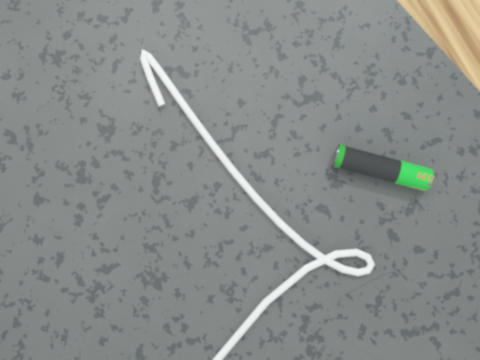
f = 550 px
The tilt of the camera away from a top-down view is 6 degrees.
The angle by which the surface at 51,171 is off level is 0 degrees.
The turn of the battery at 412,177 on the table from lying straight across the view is 15 degrees.
